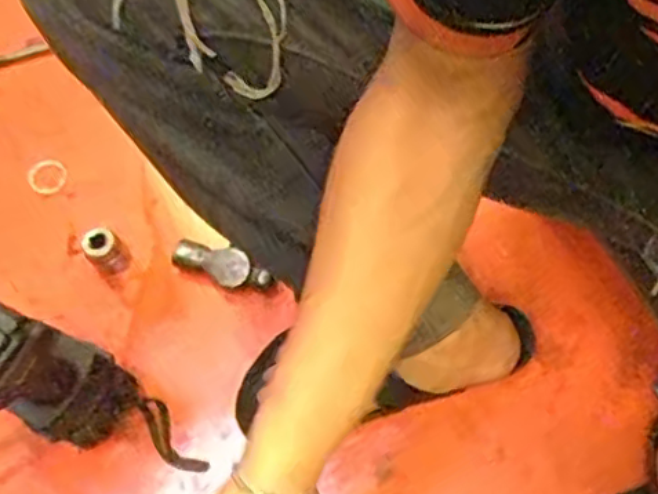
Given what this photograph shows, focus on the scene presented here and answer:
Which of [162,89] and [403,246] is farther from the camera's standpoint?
[162,89]

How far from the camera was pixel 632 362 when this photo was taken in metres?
0.715

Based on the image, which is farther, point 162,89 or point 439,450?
point 439,450

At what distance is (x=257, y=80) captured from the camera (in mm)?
471

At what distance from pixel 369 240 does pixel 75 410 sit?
1.267ft

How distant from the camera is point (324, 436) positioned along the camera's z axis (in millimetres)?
437

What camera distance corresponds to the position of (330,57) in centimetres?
46.7

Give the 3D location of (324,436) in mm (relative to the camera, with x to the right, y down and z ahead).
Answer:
(-2, 106, 437)

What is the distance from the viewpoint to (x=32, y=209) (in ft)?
2.804

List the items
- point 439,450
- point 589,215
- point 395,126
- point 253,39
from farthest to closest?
1. point 439,450
2. point 589,215
3. point 253,39
4. point 395,126

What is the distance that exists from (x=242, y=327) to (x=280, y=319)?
42 millimetres

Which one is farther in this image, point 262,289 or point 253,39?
point 262,289

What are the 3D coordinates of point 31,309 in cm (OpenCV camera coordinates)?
(-29.4, 6.3, 82.0)

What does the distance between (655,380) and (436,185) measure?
40.5 cm

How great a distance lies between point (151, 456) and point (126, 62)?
408 mm

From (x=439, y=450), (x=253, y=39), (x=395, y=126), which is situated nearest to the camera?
(x=395, y=126)

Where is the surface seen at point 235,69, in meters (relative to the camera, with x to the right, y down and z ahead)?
(-0.053, -0.101, 0.463)

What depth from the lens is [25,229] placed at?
0.843m

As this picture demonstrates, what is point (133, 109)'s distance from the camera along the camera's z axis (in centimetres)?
50.6

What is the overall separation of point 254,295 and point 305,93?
0.334m

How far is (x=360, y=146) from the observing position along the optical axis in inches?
16.81

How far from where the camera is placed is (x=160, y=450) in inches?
28.50

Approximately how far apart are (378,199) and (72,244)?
1.668 feet
